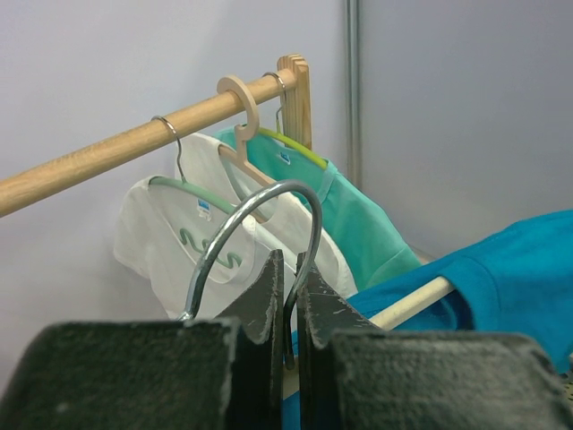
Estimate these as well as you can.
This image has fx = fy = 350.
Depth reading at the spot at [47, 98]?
52.2 cm
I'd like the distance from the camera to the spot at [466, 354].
3.2 cm
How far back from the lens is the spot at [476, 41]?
63.5 cm
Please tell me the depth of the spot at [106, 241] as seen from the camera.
67.1 cm
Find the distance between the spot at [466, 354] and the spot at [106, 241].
74.1 cm
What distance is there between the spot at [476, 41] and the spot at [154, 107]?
60.1 cm
